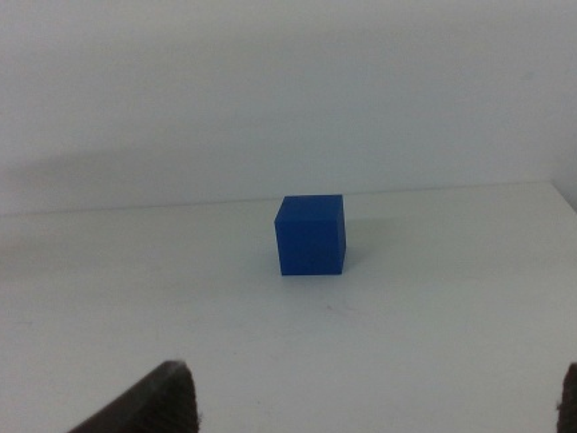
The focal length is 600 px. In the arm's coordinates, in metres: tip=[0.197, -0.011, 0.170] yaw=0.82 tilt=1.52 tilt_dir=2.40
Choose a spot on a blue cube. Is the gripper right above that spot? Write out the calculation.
Blue cube: pixel (309, 234)
Going straight down, the gripper lands: below the image
Gap right in the image ≈ -0.045 m
Gap up in the image ≈ 0.341 m
Image right, in the arm's axes = (cos(yaw), sin(yaw)) = (cos(0.82), sin(0.82)) = (0.682, 0.731)
Image up, in the arm's axes = (-sin(yaw), cos(yaw)) = (-0.731, 0.682)
Move = gap right * image right + gap up * image up = -0.045 * (0.682, 0.731) + 0.341 * (-0.731, 0.682) = (-0.280, 0.200) m
Goal = tip + move = (0.197, -0.011) + (-0.280, 0.200) = (-0.083, 0.189) m
Length of the move = sqrt((-0.280)^2 + 0.200^2) = 0.344 m
Lined up (within 0.02 m)? 0.344 >= 0.02, so no
